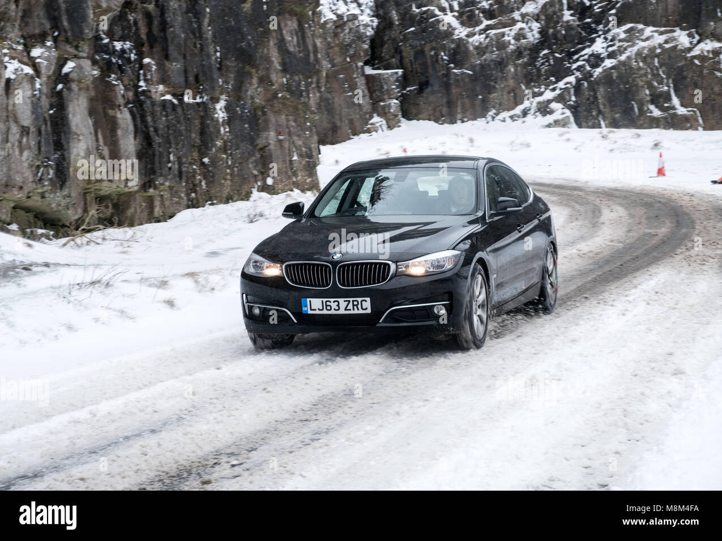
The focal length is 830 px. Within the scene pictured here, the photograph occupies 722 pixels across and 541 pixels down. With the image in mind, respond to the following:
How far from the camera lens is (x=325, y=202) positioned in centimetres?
818

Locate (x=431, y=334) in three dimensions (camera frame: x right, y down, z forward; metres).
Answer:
(0.56, 0.50, 6.60)

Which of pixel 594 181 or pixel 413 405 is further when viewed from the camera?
pixel 594 181

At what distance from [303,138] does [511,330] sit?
14662 millimetres

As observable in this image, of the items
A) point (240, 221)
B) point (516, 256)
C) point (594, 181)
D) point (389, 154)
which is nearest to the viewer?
point (516, 256)

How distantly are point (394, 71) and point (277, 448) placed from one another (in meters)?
51.7

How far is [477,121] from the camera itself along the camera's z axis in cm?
5186

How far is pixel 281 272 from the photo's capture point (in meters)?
6.79

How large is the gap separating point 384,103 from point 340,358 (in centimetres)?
4782

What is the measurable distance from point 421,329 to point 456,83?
159ft

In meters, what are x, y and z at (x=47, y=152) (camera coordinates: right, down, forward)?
(-5.37, -2.02, 14.24)

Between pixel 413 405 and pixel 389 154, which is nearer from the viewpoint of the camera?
pixel 413 405

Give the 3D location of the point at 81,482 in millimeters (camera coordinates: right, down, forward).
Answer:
(-1410, 1069, 4192)

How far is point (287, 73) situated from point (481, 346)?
16.1 metres

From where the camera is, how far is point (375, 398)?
18.3 feet

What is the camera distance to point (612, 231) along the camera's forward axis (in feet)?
47.3

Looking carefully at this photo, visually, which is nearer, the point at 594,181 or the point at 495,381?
the point at 495,381

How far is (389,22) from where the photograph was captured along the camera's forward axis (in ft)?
180

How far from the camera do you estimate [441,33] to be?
5354 centimetres

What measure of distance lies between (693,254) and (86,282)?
7.88 m

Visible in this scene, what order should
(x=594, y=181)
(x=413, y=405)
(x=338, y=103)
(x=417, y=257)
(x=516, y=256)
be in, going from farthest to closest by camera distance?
(x=338, y=103), (x=594, y=181), (x=516, y=256), (x=417, y=257), (x=413, y=405)

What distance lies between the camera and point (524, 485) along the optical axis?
3.91 metres

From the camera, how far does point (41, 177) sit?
14.1m
